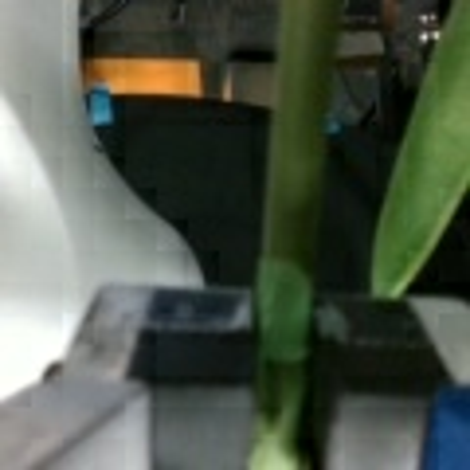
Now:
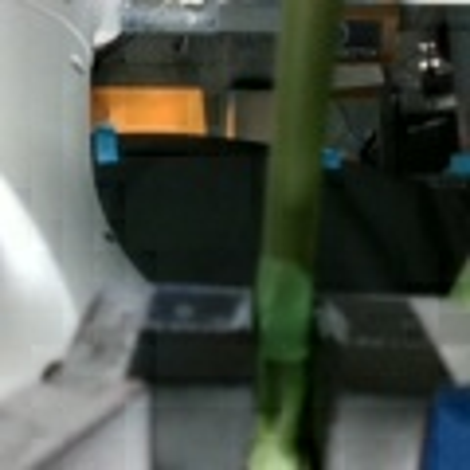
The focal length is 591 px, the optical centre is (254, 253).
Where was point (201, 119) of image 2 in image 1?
[198, 92]
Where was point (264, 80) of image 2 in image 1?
[263, 51]
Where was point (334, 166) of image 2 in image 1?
[335, 130]
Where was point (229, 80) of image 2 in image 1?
[226, 51]
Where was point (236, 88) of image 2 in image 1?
[234, 59]
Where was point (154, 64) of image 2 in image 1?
[151, 34]
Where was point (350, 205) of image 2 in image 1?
[349, 170]
